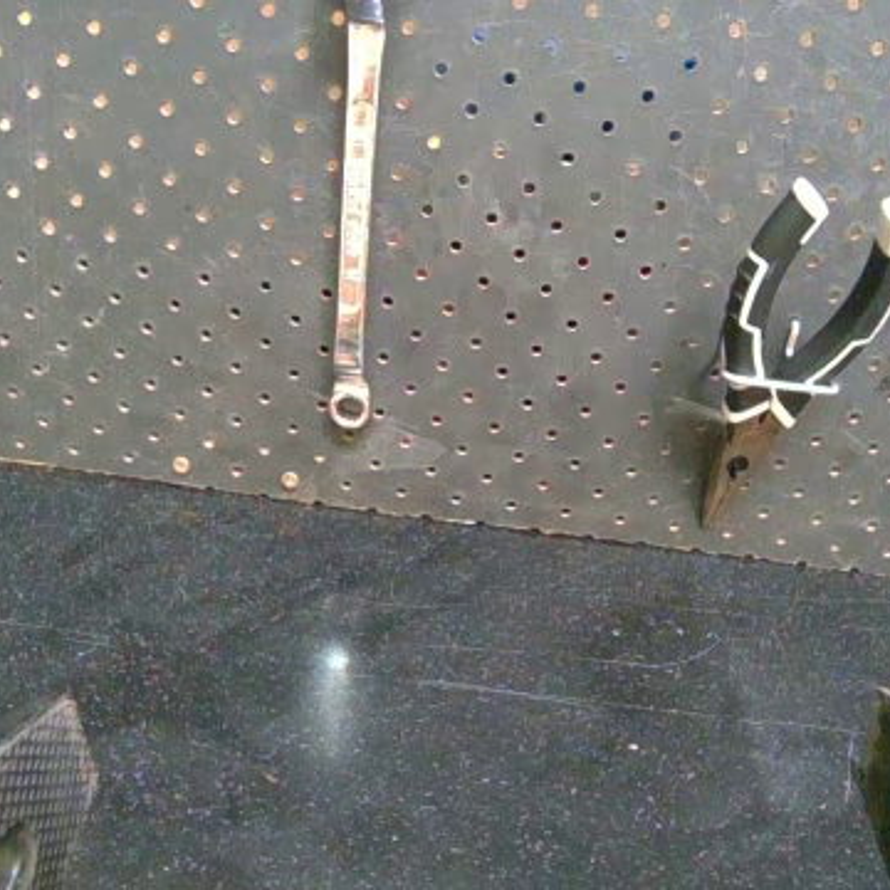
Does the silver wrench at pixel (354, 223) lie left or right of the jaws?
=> Left
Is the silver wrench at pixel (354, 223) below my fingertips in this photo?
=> No
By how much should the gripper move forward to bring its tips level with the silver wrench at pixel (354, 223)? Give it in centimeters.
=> 25.1cm
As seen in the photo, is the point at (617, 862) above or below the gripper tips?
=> Below
